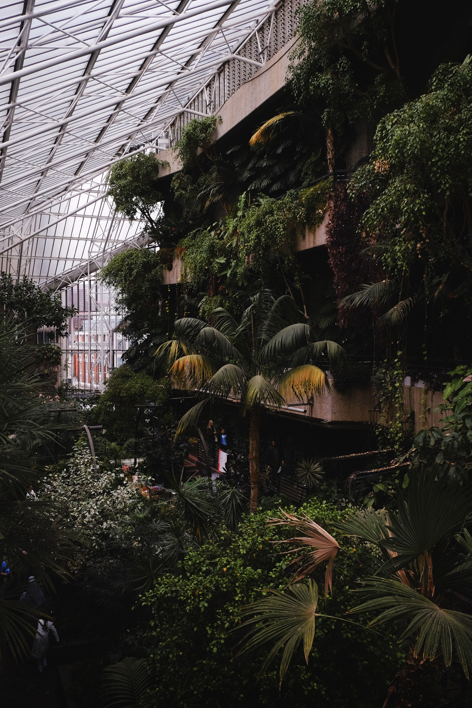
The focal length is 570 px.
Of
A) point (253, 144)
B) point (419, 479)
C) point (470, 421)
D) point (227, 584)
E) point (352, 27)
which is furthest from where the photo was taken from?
point (253, 144)

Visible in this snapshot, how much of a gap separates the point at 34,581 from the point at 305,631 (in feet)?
12.4

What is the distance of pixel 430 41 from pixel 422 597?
10.2 meters

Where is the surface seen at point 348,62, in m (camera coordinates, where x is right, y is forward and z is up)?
(1.94, 9.89, 5.03)

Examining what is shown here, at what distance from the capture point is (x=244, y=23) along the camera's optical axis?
14.6m

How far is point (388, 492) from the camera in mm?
7822

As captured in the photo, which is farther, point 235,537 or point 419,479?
point 235,537

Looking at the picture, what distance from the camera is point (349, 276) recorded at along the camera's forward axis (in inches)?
403

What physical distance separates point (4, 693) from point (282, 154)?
39.0 ft

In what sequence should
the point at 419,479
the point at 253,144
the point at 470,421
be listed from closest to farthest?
the point at 419,479 < the point at 470,421 < the point at 253,144

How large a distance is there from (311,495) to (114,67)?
10516mm

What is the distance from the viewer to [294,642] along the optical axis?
306cm

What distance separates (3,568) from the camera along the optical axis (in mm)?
6205

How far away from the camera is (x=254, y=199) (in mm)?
14299

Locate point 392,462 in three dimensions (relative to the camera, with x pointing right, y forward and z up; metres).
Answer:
(2.36, 8.60, -1.64)

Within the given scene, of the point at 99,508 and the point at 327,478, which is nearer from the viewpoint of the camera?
the point at 99,508

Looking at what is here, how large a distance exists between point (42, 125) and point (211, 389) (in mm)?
12151

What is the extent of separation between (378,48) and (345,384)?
601 cm

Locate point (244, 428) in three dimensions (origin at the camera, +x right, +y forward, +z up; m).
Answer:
(0.20, 13.26, -1.74)

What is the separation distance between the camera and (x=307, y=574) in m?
4.48

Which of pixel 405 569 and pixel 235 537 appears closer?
pixel 405 569

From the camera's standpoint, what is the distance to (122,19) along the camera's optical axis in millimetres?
11862

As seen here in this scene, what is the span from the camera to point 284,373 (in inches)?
323
